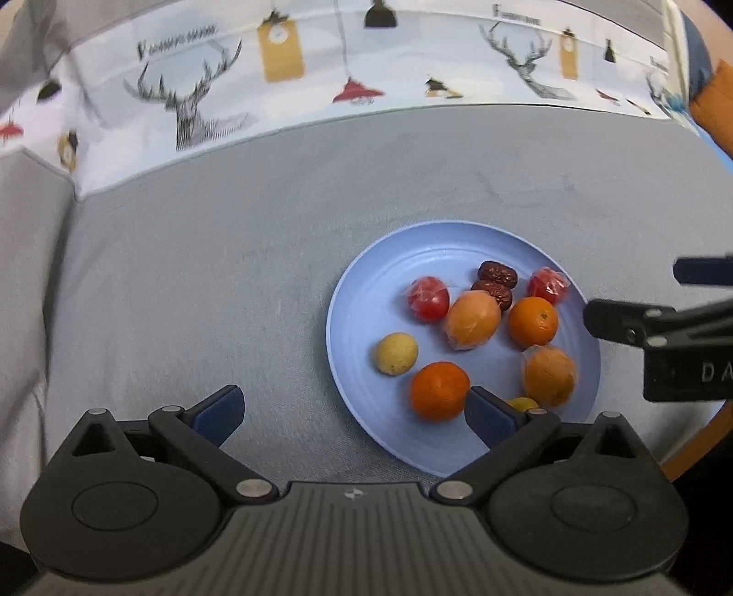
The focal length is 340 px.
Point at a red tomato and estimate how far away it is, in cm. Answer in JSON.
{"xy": [429, 299], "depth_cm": 22.8}
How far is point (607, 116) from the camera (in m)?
0.469
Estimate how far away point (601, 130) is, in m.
0.428
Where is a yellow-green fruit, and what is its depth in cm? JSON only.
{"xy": [395, 355], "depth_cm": 20.8}
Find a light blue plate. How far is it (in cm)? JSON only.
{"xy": [367, 309], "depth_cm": 24.2}
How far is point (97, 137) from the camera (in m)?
0.376
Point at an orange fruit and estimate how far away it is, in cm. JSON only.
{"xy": [439, 389], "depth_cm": 18.6}
